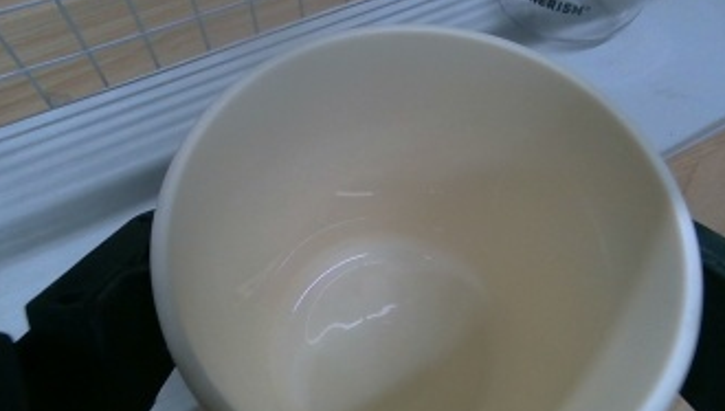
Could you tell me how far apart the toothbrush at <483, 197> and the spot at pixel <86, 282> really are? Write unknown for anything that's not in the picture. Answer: unknown
Range to the cream cup at <427, 207>? Write unknown for anything that's not in the picture. Answer: 4.7 inches
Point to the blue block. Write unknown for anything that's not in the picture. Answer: unknown
Not the pixel distance, the real one: how far is the spot at pixel <310, 315> from the spot at pixel <346, 262>? Answer: 0.7 inches
